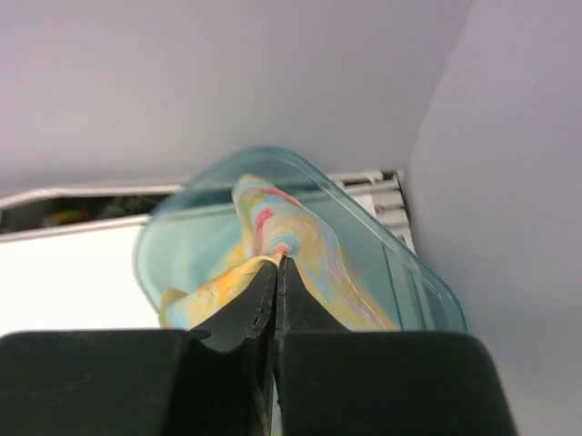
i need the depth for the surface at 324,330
7.7 cm from the camera.
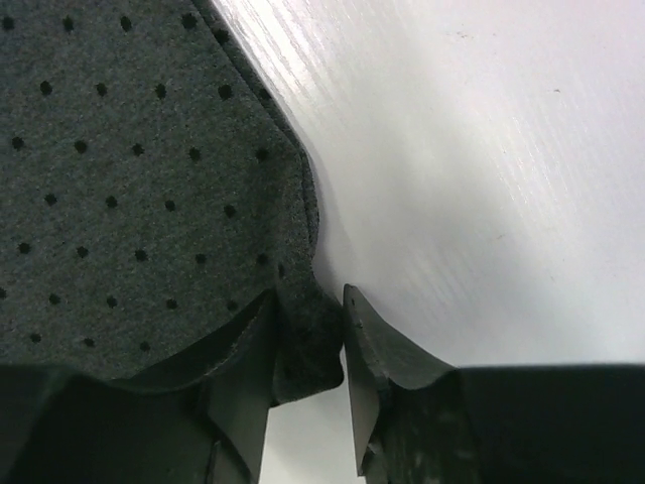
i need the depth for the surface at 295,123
13.7 cm from the camera.
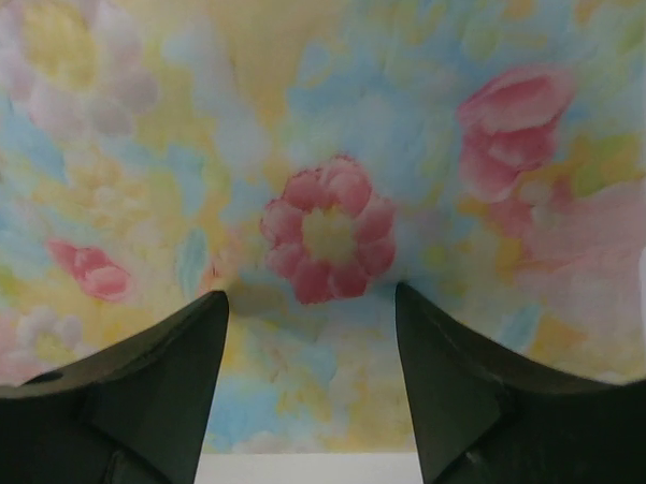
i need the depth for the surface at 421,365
10.7 cm from the camera.
